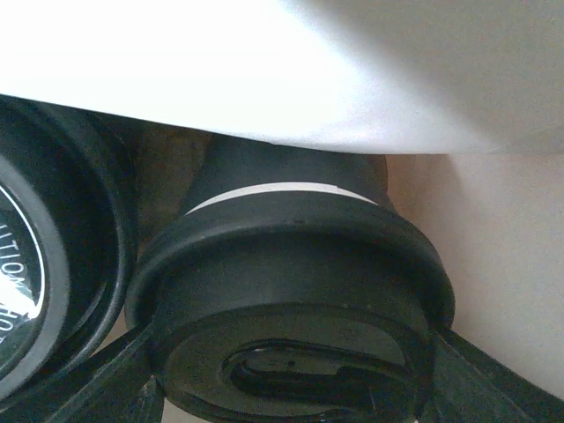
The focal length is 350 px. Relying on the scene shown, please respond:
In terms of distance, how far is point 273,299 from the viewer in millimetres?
65

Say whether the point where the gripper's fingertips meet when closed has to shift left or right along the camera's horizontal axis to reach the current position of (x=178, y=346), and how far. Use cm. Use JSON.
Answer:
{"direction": "left", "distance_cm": 2.4}

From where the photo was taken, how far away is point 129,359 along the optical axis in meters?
0.070

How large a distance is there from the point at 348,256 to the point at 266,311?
0.81 inches

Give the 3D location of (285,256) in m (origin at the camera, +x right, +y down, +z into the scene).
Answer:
(0.001, 0.009, 0.071)

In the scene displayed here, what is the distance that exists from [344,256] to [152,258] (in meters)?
0.044

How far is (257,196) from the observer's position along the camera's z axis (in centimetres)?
7.8

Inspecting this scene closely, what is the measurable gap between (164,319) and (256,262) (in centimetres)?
2.4

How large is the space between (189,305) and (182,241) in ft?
0.045

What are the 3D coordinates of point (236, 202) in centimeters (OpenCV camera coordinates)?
(-0.9, -0.2, 7.8)

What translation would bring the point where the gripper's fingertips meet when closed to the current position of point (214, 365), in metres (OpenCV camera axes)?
(-0.017, 0.002, -0.017)

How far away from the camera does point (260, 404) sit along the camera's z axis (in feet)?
0.293

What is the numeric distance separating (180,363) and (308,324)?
3.1 centimetres

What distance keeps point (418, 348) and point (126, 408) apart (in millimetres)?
65

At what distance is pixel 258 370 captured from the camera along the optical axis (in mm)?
84

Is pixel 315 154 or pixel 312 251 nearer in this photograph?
pixel 312 251

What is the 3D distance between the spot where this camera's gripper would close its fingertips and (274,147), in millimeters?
52

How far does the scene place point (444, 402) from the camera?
77 millimetres

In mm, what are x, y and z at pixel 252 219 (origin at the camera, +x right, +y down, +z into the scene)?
(-5, 2, 73)

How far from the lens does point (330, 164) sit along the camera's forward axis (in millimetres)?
90

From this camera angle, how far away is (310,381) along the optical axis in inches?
3.50

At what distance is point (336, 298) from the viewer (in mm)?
67

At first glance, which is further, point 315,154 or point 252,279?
point 315,154

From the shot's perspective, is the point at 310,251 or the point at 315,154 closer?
the point at 310,251
